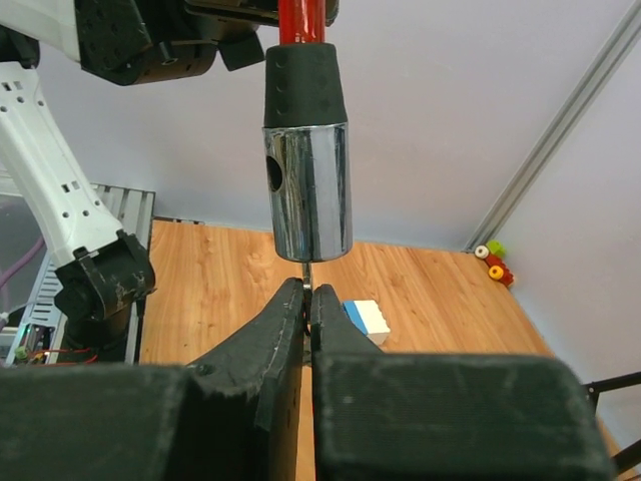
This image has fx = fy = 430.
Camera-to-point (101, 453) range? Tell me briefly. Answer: Approximately 3.0 centimetres.
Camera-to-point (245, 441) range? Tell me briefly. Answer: Approximately 5.4 centimetres.
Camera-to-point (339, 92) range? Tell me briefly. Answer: Approximately 11.5 centimetres.
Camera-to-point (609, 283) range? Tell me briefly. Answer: Approximately 72.4 centimetres.
